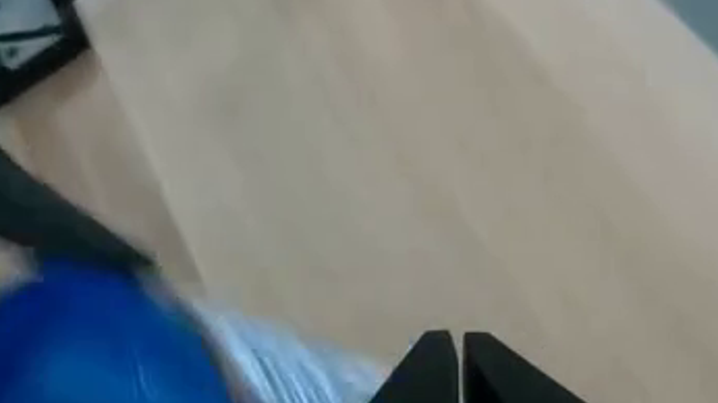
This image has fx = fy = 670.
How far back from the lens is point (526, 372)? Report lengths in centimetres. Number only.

8.6

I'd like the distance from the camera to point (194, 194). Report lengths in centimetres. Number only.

27.0

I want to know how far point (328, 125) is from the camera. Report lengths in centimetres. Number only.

26.4

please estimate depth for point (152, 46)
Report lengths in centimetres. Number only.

30.8

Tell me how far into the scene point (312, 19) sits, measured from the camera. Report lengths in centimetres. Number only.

28.8

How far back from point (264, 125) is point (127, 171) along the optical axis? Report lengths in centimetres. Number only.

20.3

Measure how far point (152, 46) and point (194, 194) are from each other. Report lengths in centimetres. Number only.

7.9

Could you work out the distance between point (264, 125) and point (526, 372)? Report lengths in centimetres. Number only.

20.2

